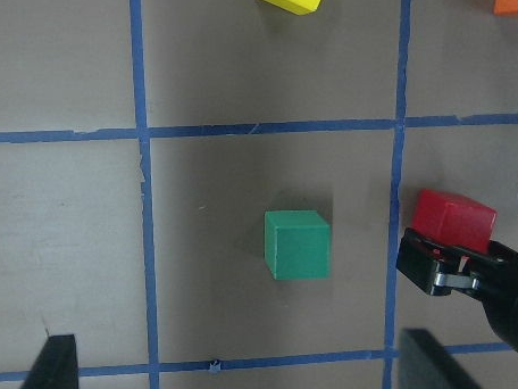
[request] By how much should the gripper move forward to bring its tips level with the red block at (451, 220)?
[reply] 11.9in along the approach axis.
[request] So is the red block at (451, 220) left of the fingers, or right of them?
[reply] That's right.
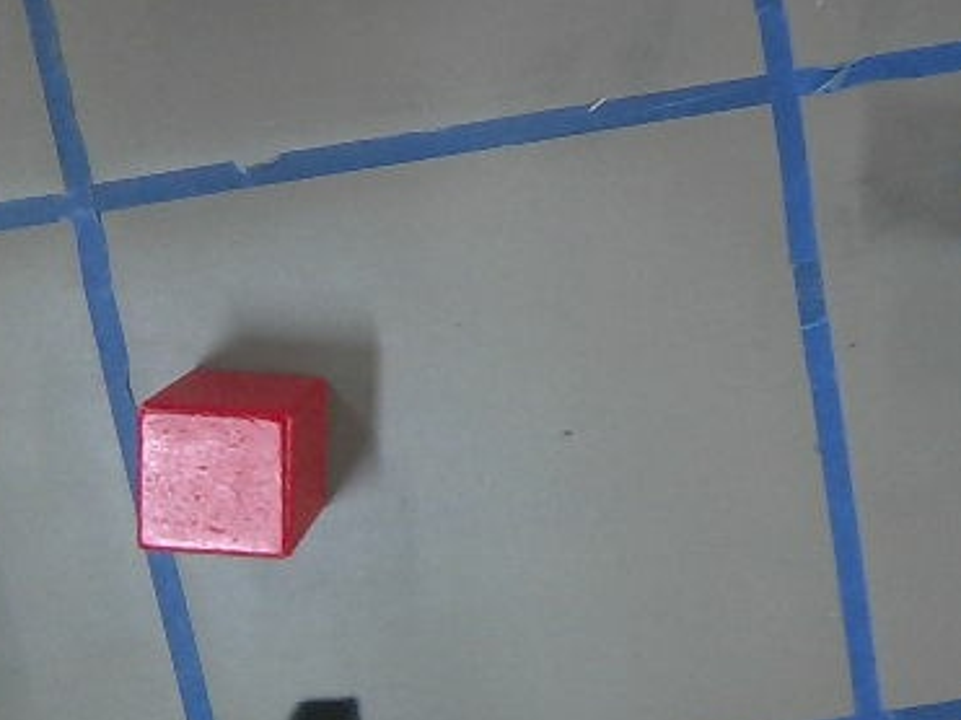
[request] By how much should the gripper move forward to bring its tips level with the red block at (231, 441)?
[reply] 8.5in along the approach axis.
[request] So is the red block at (231, 441) left of the fingers, or right of them?
[reply] That's left.
